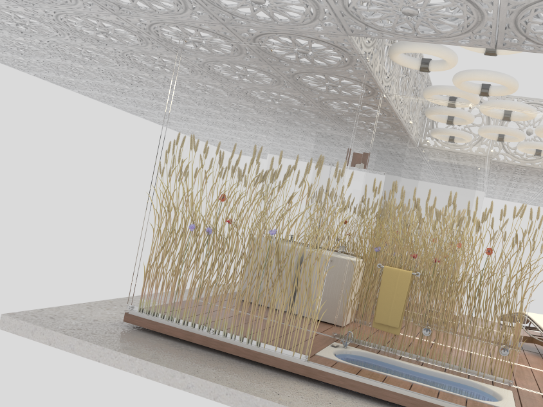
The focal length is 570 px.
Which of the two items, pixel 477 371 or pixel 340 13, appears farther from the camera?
pixel 477 371

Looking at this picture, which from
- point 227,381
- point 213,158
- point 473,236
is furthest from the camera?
point 473,236

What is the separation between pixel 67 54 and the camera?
8369 mm

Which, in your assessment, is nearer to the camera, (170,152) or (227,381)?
(227,381)

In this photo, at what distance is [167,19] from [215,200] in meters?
1.88

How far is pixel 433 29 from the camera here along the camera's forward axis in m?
4.37

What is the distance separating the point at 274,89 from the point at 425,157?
5.82 feet

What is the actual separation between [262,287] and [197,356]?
808 mm

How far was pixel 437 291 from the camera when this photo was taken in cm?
559

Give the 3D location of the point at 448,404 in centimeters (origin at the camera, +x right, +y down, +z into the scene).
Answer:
(137, 155, 432)

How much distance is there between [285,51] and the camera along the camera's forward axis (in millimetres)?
4992

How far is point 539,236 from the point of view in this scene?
17.4 feet

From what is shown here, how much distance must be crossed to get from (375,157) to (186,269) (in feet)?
7.40

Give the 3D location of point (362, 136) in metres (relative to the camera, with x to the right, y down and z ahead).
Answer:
(1.16, -0.85, 7.25)

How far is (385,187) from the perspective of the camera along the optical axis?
585cm

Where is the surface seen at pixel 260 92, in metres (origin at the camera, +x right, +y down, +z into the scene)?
(-0.10, -0.98, 5.05)

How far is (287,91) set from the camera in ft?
16.3

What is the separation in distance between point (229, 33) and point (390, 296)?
3.05 m

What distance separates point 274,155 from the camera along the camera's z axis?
16.3 feet

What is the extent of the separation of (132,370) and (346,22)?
3.27 metres

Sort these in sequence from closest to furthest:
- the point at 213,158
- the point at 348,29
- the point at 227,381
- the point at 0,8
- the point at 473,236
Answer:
the point at 227,381
the point at 348,29
the point at 213,158
the point at 473,236
the point at 0,8

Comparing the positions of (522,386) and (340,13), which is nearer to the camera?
(340,13)

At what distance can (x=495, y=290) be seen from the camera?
17.7ft
